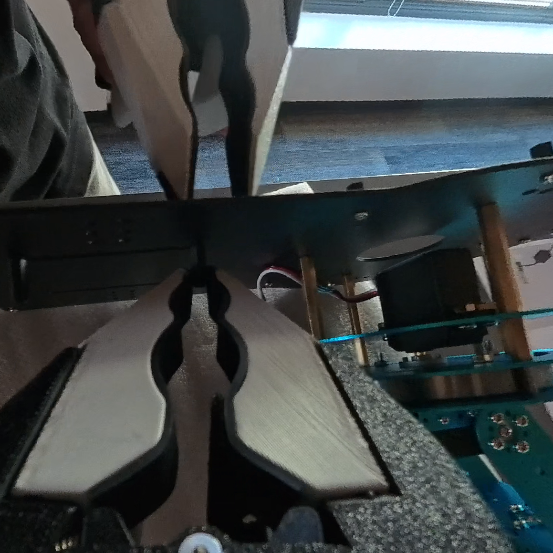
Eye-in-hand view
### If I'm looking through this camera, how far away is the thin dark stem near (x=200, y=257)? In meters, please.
0.149 m

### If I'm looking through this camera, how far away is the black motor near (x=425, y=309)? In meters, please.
0.178 m

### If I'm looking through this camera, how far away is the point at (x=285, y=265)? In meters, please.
0.182 m

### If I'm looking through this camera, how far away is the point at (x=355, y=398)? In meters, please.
0.083 m

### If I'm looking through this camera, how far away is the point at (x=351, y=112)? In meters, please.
2.208 m

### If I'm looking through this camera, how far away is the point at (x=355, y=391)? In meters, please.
0.085 m

